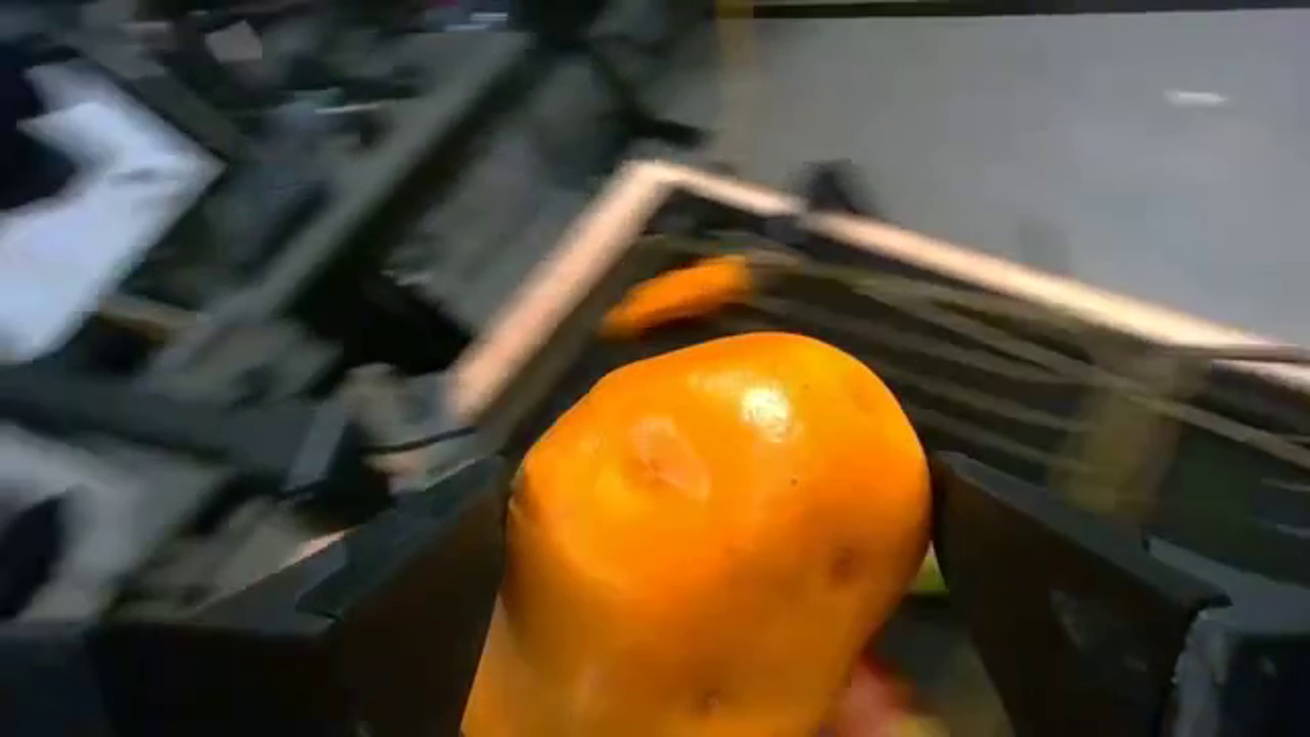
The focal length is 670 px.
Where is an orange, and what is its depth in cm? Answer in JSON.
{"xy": [707, 537], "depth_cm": 8.6}
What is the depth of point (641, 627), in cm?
8.5
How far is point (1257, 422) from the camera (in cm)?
27.7
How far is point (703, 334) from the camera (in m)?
0.512
